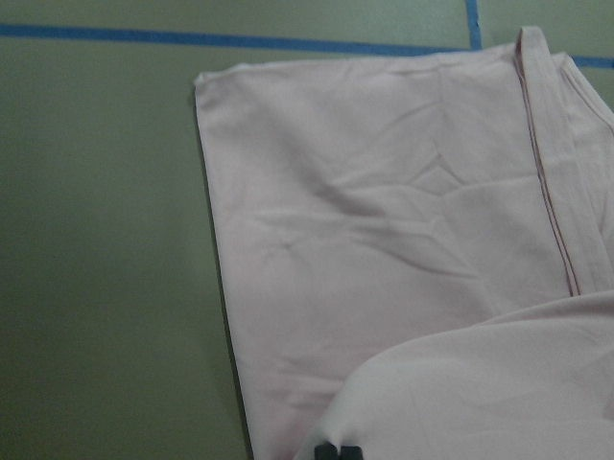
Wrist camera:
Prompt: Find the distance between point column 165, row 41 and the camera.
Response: 340 mm.

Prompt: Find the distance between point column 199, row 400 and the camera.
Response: 296 mm.

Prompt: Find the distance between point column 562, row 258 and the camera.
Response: 340 mm.

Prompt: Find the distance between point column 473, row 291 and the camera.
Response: 325 mm.

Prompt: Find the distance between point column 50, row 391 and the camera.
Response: 285 mm.

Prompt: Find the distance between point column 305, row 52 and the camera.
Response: 351 mm.

